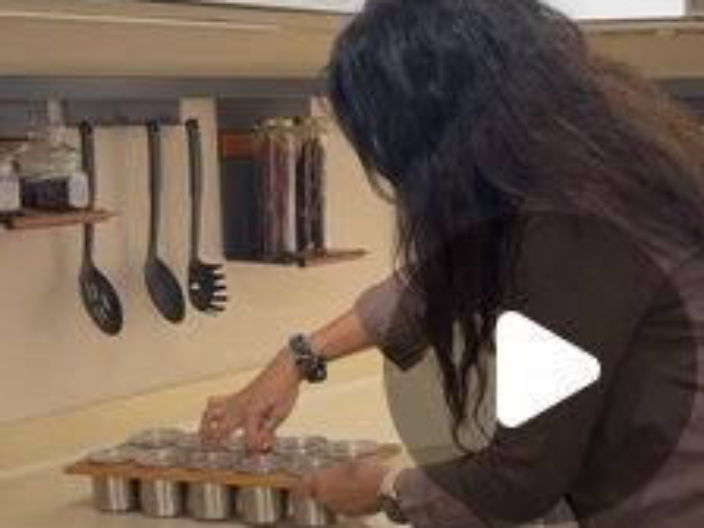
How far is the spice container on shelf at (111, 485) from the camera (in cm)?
177.8
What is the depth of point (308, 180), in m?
2.285
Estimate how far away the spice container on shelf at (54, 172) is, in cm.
191.7
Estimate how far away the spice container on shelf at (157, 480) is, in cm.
175.3
